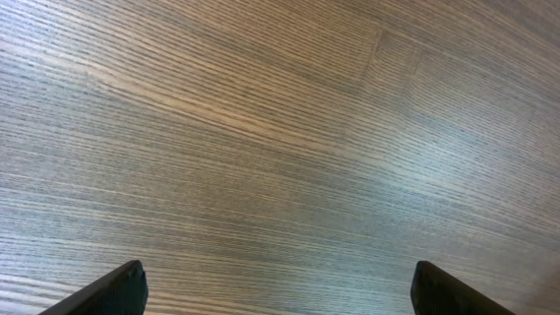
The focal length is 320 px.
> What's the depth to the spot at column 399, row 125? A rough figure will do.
24 cm
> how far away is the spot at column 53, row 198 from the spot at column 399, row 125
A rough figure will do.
23 cm
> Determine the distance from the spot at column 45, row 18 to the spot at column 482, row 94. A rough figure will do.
30 cm
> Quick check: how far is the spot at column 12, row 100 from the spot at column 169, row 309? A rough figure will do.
16 cm
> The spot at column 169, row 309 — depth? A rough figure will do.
22 cm
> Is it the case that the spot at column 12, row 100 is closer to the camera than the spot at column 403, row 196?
yes
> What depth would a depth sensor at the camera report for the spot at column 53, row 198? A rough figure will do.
19 cm
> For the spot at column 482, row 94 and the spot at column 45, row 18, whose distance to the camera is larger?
the spot at column 482, row 94
